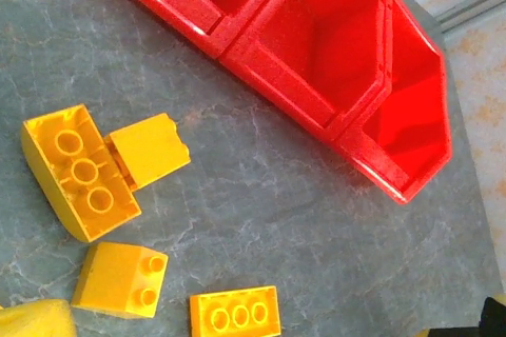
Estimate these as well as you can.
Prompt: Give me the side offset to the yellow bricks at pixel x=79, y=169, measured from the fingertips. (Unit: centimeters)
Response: 9.8 centimeters left

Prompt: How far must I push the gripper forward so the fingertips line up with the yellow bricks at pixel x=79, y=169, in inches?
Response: 4.5 inches

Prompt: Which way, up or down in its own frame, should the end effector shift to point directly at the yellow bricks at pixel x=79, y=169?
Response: down

